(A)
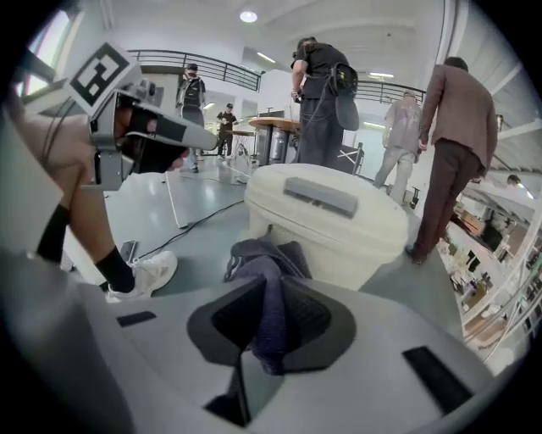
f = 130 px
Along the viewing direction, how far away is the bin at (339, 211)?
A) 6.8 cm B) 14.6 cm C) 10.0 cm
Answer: C)
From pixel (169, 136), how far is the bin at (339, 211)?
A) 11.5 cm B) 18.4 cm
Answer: B)
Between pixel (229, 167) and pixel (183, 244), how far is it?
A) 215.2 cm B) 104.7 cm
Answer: A)
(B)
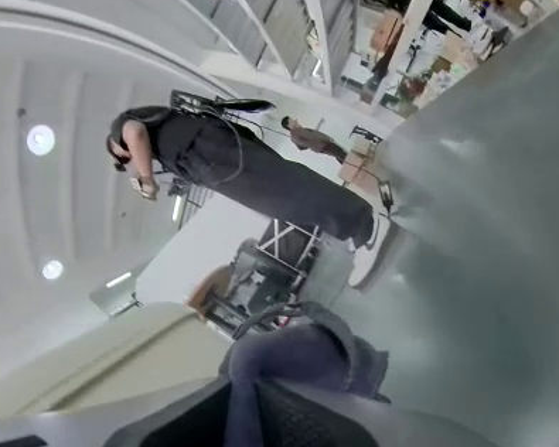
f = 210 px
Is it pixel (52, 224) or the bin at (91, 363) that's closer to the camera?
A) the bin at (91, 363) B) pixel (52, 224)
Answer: A)
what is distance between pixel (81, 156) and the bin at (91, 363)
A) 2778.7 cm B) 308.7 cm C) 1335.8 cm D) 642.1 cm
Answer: D)
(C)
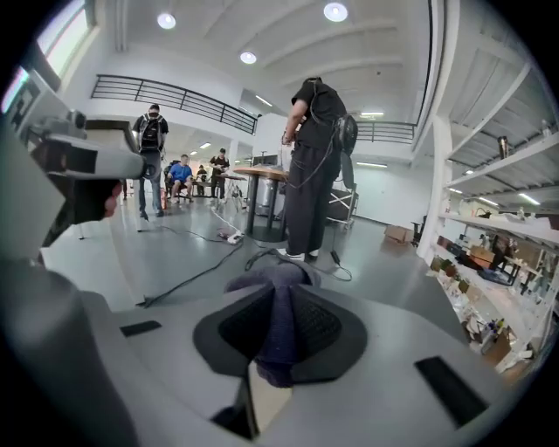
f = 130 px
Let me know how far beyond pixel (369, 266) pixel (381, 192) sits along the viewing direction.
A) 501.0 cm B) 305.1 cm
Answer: B)
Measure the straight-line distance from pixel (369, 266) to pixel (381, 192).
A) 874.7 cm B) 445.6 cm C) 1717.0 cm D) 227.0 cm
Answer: B)
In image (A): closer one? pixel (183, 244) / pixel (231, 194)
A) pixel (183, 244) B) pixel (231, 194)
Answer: A)
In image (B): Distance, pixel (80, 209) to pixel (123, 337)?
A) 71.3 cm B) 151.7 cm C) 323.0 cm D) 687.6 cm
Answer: D)
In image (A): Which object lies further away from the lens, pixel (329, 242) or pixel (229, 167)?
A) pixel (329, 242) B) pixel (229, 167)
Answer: B)
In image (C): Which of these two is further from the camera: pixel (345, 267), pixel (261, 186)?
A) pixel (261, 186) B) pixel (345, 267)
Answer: A)
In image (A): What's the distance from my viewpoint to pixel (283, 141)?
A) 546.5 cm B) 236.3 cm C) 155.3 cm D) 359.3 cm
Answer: B)
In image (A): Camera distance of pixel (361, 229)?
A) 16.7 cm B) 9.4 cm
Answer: B)
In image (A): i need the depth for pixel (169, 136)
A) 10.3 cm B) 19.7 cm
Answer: A)
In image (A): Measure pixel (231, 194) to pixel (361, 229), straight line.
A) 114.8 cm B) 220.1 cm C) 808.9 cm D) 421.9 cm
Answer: A)
